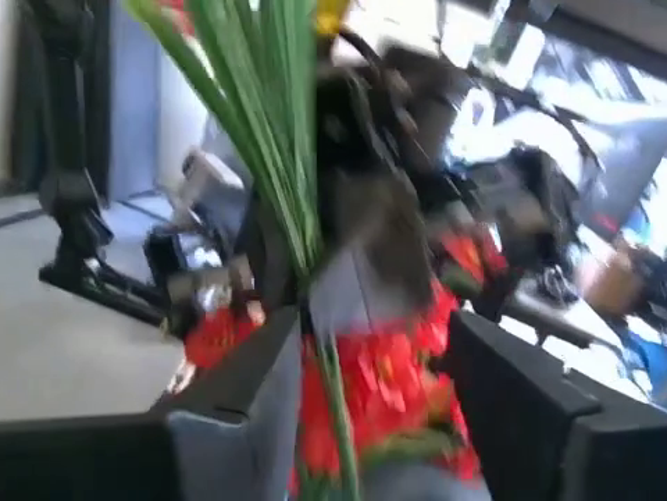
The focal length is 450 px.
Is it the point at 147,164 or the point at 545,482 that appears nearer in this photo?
the point at 545,482

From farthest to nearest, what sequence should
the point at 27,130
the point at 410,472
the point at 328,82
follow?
the point at 27,130, the point at 410,472, the point at 328,82

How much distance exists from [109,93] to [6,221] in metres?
0.920

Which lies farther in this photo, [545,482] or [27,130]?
[27,130]

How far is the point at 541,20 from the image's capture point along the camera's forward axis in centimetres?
292.1

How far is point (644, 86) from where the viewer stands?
2.956m

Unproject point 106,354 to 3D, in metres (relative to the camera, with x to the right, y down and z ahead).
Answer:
(-0.893, 0.408, 1.800)

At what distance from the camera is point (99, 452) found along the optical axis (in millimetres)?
37

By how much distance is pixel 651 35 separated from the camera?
9.326ft

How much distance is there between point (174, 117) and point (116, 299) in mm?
2835

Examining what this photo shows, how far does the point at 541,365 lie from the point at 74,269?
0.730 metres

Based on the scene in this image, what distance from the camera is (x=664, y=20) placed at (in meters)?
2.802

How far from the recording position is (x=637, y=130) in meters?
3.050

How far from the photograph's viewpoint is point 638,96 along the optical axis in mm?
2981

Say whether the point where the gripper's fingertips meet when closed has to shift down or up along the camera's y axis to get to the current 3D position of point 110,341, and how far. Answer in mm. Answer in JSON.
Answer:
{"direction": "down", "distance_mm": 355}

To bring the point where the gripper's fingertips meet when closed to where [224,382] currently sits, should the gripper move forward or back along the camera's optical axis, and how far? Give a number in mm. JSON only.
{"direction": "back", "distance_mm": 39}

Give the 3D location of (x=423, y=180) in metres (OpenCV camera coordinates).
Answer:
(0.039, -0.030, 0.194)

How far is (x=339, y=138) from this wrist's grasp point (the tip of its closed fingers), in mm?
101

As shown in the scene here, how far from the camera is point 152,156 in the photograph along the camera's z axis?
329.9 cm

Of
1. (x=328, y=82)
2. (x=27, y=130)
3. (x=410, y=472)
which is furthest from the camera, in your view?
(x=27, y=130)

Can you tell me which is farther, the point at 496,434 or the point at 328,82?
the point at 328,82

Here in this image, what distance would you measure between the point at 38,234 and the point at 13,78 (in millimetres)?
970

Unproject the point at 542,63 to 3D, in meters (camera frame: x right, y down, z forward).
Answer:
(1.421, -1.268, 3.011)

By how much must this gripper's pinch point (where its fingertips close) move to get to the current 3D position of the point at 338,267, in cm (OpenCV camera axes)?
(-1.2, -1.3, 3.2)

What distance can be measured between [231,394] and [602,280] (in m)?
2.572

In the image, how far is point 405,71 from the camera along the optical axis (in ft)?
0.724

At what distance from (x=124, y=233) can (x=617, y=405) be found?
2978 millimetres
